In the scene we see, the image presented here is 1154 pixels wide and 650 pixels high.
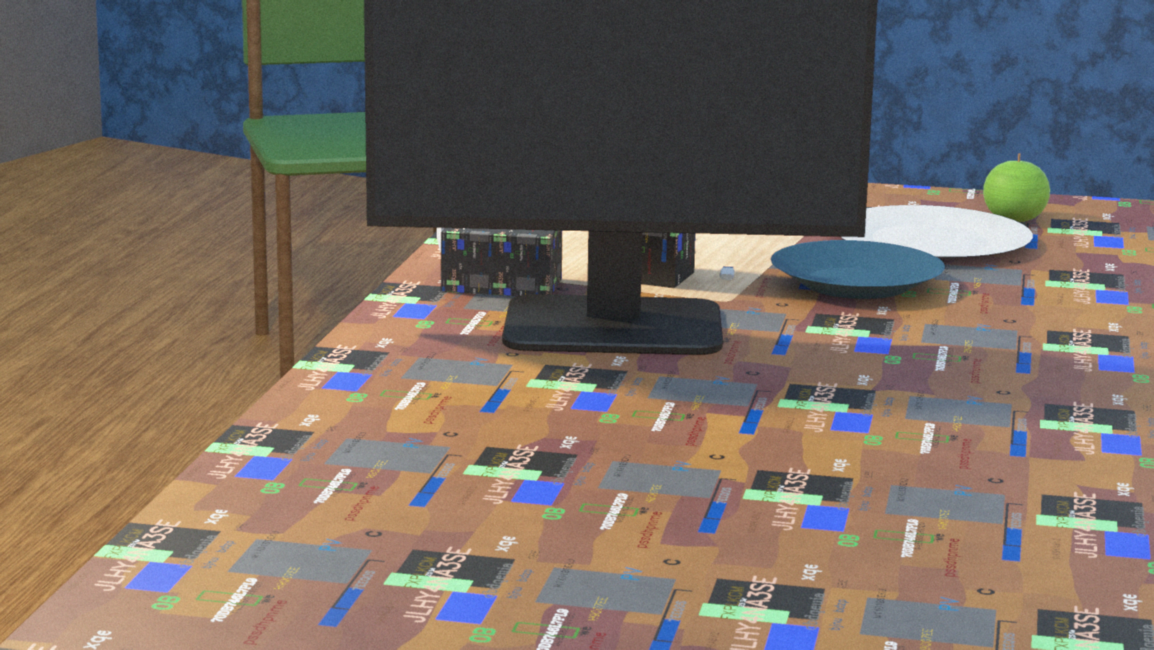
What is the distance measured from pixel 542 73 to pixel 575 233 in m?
0.462

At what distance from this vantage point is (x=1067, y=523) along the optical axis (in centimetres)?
183.9

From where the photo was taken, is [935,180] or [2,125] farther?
[2,125]

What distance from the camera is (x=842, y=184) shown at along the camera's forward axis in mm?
2274

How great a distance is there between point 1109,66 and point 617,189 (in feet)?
9.869

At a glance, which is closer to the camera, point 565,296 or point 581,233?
point 565,296

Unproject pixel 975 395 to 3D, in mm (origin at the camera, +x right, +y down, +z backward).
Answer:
(374, 66, -2143)

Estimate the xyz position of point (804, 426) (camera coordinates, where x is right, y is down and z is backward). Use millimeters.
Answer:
(204, 91, -2052)

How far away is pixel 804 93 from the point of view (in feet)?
7.377

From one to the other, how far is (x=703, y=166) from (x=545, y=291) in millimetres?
253

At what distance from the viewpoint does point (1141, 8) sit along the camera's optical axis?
4968 mm

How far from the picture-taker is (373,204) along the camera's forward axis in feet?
7.533

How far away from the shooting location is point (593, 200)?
2287 mm

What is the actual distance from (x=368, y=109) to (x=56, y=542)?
1662 mm

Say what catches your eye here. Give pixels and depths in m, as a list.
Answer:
- box (500,261): 2.425 m
- monitor (619,138): 2.268 m

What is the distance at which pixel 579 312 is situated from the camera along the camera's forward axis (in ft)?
7.704

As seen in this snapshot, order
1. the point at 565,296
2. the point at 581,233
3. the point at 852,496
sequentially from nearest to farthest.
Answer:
the point at 852,496, the point at 565,296, the point at 581,233

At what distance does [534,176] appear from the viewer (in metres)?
2.282
